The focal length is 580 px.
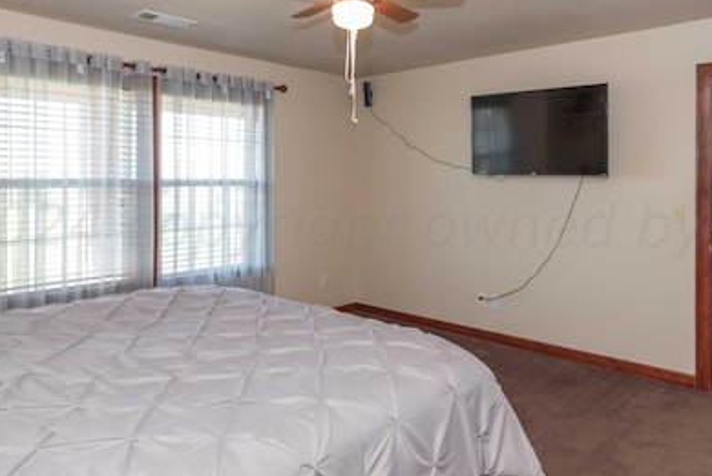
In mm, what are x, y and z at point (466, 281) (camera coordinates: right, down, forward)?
(944, 370, 4895)

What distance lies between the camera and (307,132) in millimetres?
5160

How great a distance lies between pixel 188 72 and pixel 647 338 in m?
3.74

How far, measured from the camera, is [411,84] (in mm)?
5130

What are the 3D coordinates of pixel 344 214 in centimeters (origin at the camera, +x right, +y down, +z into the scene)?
(-11, -23, 557)

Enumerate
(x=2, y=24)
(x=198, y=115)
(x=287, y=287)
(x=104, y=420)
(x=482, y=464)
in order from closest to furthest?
(x=104, y=420) → (x=482, y=464) → (x=2, y=24) → (x=198, y=115) → (x=287, y=287)

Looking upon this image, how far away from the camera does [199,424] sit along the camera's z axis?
1.54 metres

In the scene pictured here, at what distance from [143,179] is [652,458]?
3501mm

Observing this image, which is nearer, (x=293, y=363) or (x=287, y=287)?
(x=293, y=363)

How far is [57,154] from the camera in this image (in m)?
3.65

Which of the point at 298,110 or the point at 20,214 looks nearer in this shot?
the point at 20,214

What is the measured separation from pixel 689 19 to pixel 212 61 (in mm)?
3302

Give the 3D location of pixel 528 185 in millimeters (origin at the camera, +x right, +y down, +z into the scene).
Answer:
(1343, -414, 4444)

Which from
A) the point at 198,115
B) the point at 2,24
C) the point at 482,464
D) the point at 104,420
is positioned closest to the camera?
the point at 104,420

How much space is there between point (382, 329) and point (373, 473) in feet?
2.85

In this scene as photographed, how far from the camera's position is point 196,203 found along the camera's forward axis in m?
4.38

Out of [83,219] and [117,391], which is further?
[83,219]

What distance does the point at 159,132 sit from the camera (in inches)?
163

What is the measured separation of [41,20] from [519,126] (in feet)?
10.8

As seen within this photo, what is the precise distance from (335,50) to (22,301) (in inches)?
107

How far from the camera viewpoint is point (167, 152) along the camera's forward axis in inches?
165

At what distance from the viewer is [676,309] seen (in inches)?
148

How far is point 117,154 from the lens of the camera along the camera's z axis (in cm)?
392
